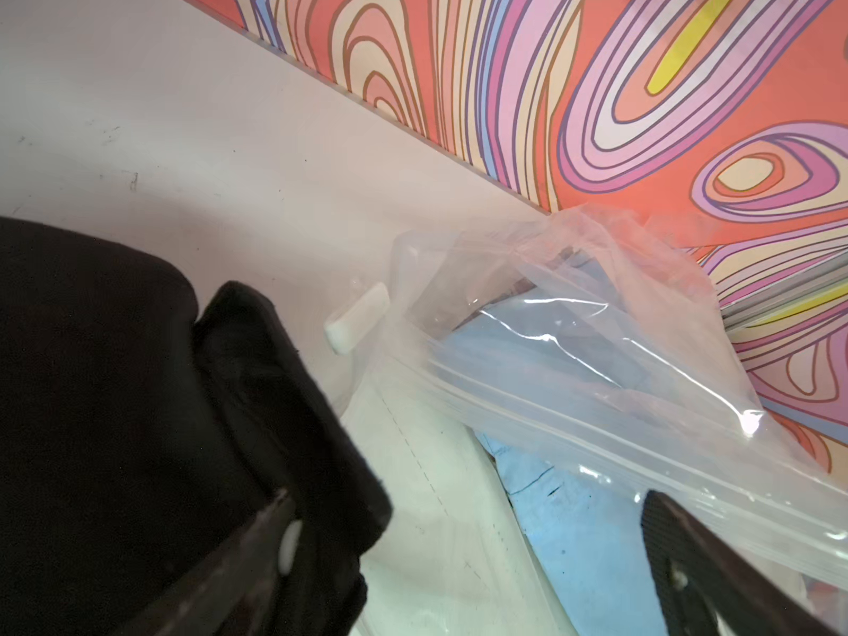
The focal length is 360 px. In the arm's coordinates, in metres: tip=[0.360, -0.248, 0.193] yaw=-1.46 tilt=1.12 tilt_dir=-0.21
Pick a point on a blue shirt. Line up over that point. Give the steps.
Blue shirt: at (581, 550)
Where the gripper would land: (316, 535)
Error right in the image ~ 0.198 m
Error up in the image ~ -0.009 m
Image right, in the arm's axes = (cos(yaw), sin(yaw)) = (cos(-1.46), sin(-1.46)) = (0.111, -0.994)
Image up, in the arm's axes = (-sin(yaw), cos(yaw)) = (0.994, 0.111)
Move = error right * image right + error up * image up = 0.198 * (0.111, -0.994) + (-0.009) * (0.994, 0.111) = (0.013, -0.198) m
Goal = tip + move = (0.360, -0.248) + (0.013, -0.198) = (0.373, -0.446) m
Distance to move = sqrt(0.013**2 + (-0.198)**2) = 0.198 m
Lined up before the move (within 0.02 m)? 0.198 >= 0.02, so no
